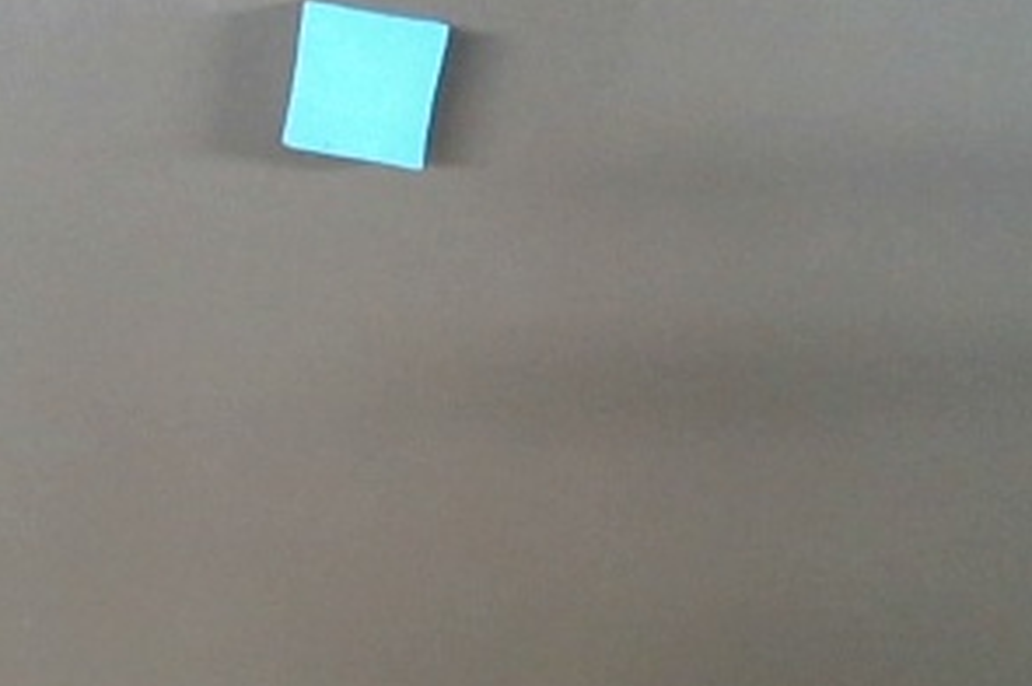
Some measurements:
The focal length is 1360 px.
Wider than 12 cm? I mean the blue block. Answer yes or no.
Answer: No.
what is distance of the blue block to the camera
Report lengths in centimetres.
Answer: 55.1 cm.
